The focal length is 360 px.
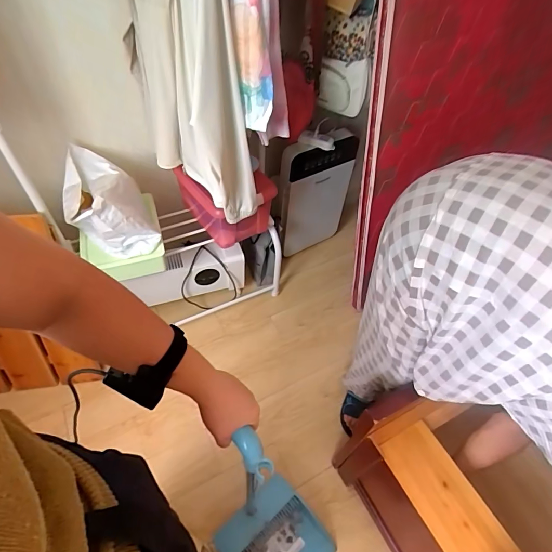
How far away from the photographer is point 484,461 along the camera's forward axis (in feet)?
2.87

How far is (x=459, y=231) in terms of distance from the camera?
0.58 metres

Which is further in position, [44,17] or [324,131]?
[324,131]

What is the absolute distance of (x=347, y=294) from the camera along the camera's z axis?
1583 mm

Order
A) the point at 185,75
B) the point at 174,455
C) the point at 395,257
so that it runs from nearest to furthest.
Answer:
1. the point at 395,257
2. the point at 185,75
3. the point at 174,455

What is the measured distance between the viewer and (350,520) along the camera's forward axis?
108.7cm

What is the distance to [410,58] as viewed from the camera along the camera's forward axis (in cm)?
100.9

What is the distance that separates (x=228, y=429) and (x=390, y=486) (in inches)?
34.61

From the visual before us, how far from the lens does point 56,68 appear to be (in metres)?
1.00

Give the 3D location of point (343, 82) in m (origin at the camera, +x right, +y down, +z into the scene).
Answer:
(0.195, -0.556, 1.045)

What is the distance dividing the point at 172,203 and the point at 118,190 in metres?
0.27

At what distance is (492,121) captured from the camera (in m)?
1.30

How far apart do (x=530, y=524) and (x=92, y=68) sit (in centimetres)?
186.7

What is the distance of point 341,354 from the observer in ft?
4.59

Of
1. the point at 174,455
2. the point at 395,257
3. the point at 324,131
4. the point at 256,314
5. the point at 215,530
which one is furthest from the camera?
the point at 256,314

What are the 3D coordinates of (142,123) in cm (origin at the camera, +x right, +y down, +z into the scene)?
(-40.6, -46.5, 110.7)

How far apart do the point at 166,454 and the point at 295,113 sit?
1.15 meters

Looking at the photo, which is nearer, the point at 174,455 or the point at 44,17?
the point at 44,17

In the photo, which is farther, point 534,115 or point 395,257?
point 534,115

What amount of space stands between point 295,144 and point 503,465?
51.54 inches

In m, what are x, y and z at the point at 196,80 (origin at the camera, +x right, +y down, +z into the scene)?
(-0.191, -0.468, 0.871)

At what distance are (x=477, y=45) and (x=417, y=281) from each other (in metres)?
0.91

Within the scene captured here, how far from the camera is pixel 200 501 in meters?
1.08
